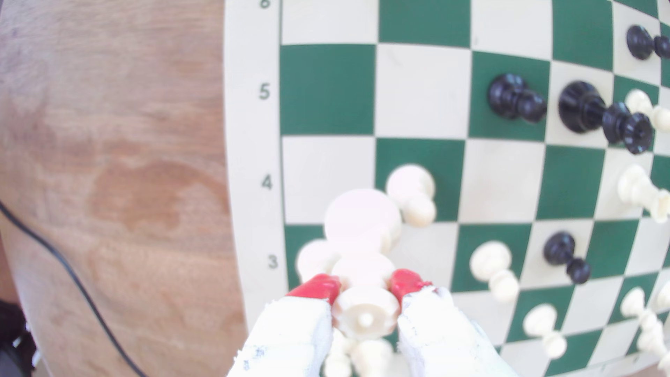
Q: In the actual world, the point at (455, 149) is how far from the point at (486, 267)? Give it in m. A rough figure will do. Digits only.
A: 0.06
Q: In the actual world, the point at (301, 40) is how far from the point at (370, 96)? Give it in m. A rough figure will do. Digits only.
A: 0.04
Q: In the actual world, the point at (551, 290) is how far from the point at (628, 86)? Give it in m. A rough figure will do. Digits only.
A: 0.12
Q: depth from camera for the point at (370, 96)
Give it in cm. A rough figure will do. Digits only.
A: 16
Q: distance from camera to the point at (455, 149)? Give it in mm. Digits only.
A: 173
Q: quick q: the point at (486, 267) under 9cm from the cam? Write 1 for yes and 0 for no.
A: 0
